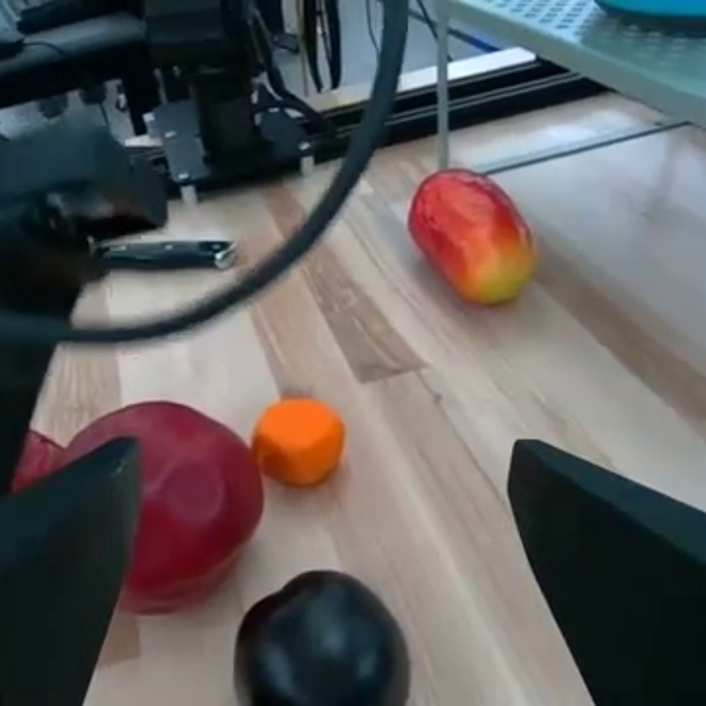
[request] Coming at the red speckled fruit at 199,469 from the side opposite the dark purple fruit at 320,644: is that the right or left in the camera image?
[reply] left
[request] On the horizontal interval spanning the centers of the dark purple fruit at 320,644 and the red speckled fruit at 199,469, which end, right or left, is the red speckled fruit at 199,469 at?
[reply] left
